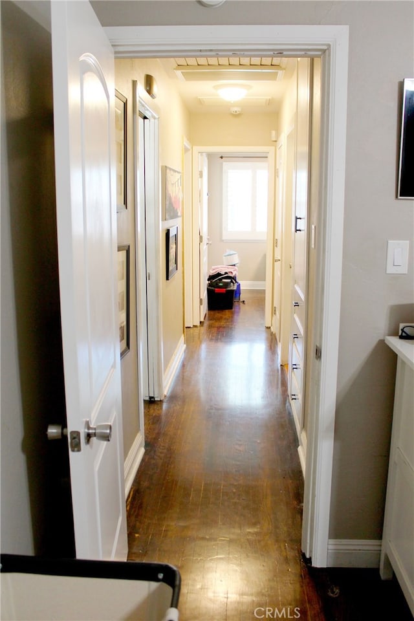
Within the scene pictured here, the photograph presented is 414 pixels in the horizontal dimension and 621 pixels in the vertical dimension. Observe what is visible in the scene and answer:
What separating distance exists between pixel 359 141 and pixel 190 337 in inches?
163

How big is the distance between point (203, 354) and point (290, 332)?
4.57 feet

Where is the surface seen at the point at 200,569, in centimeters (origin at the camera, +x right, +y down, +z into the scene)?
(-3, 105, 214)

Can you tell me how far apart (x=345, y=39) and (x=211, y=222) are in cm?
713

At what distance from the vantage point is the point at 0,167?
117 centimetres

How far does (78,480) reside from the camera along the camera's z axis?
1.25 meters

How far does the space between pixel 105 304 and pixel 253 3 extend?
1130 mm

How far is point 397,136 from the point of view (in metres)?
1.87

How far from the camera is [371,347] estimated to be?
6.59ft

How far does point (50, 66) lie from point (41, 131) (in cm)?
22

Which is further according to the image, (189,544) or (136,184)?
(136,184)

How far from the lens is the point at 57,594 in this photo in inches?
39.4

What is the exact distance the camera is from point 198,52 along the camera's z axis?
186 centimetres

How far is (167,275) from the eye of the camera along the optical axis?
13.9 ft

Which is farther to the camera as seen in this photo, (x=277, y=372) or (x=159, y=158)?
(x=277, y=372)

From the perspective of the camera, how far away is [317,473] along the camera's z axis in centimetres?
210

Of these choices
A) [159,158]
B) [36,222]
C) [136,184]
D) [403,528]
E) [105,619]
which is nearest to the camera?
[105,619]

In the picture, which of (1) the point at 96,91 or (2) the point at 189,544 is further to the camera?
(2) the point at 189,544

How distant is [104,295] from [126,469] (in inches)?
55.8

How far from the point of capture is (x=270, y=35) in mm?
1782

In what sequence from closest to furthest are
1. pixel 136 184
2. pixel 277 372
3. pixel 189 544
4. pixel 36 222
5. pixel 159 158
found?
pixel 36 222 → pixel 189 544 → pixel 136 184 → pixel 159 158 → pixel 277 372

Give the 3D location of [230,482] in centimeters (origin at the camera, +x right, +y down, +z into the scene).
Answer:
(13, 92, 283)

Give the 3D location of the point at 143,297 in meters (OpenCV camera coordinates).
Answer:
(-0.46, -0.10, 3.78)
